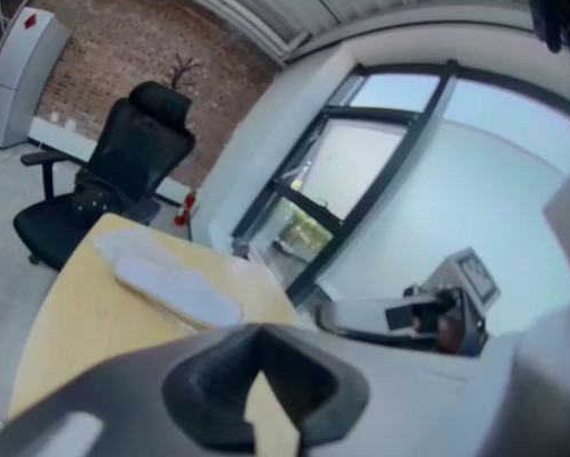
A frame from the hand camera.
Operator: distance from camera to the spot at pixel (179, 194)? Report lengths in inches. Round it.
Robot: Looks like 83 in.
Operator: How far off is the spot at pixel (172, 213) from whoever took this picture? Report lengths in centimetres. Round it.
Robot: It's 194 cm away.
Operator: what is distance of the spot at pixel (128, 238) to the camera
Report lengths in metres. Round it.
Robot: Close to 0.31 m.
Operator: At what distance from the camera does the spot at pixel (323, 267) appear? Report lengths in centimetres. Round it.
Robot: I'd estimate 89 cm.
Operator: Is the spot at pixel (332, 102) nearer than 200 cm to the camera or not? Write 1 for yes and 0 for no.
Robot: 1
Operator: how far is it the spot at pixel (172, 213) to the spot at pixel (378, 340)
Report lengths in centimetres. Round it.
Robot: Looks like 241 cm.
